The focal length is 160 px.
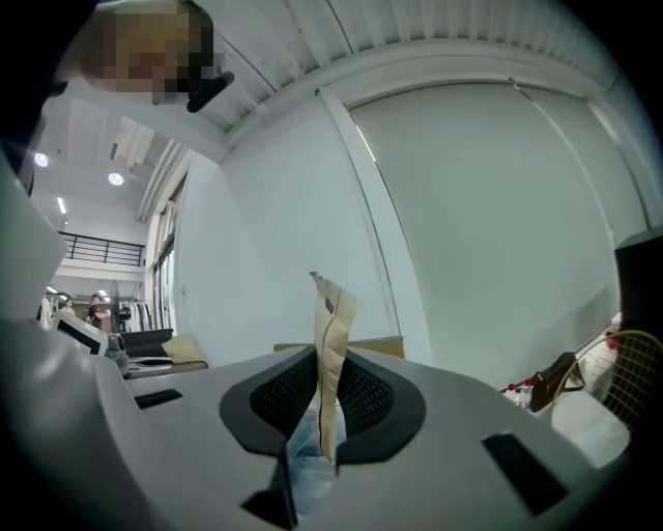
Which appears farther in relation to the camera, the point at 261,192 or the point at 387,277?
the point at 261,192

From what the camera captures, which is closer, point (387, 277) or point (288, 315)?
point (387, 277)

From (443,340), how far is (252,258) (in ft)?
3.61

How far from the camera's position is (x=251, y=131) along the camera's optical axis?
110.9 centimetres

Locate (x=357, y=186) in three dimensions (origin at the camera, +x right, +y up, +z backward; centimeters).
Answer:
(12.7, 37.5, -68.0)

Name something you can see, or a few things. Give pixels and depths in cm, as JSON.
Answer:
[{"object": "cardboard panel", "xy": [378, 347], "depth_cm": 53.3}]

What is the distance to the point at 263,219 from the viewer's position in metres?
0.90

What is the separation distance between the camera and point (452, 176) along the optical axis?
2.049 feet

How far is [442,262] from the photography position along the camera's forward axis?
61.8 centimetres

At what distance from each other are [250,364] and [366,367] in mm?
61

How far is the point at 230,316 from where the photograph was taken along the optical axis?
949mm

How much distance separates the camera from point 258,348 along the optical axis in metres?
0.82

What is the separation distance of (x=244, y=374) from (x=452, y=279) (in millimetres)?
790

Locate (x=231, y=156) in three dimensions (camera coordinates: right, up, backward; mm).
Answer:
(-997, 1109, -1226)

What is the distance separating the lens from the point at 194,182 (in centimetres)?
164.7

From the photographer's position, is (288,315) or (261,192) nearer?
(288,315)

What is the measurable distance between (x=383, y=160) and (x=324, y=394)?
3.350ft

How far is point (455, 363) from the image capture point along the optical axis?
53.5cm
